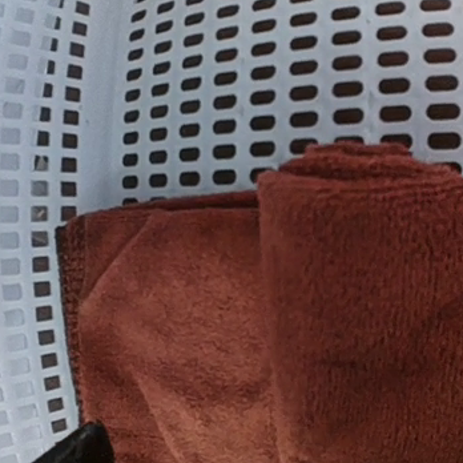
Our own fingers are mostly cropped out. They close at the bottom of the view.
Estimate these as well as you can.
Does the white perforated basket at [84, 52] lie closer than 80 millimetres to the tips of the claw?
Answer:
Nope
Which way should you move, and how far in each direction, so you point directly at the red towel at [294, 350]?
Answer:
Left: 1 millimetre, up: 15 millimetres
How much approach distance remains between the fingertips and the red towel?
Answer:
About 21 millimetres
